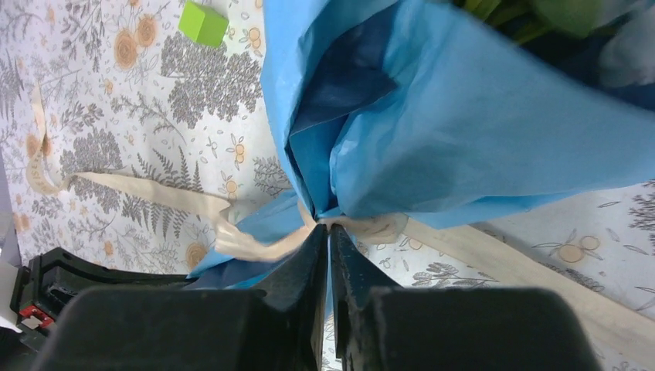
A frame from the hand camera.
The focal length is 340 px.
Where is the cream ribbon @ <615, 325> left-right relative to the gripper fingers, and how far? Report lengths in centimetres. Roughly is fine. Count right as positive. +16
